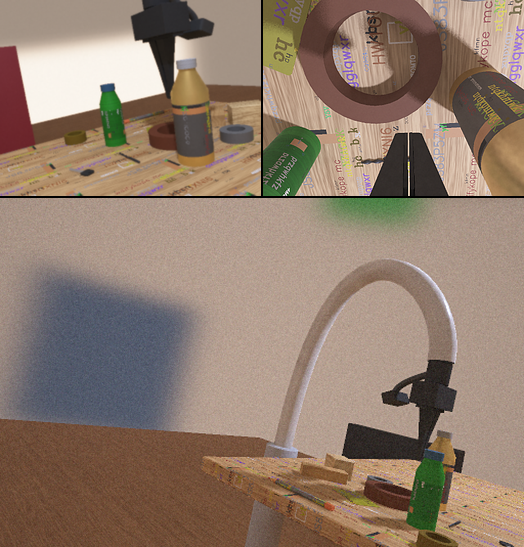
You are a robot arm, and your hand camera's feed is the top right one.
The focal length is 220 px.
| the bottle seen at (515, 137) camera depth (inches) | 3.9 |
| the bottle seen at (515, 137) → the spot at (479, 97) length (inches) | 2.0 |
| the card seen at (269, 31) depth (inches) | 7.4 |
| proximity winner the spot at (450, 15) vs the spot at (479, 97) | spot at (479, 97) |
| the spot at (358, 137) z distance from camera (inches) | 9.0 |
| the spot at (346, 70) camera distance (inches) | 7.9 |
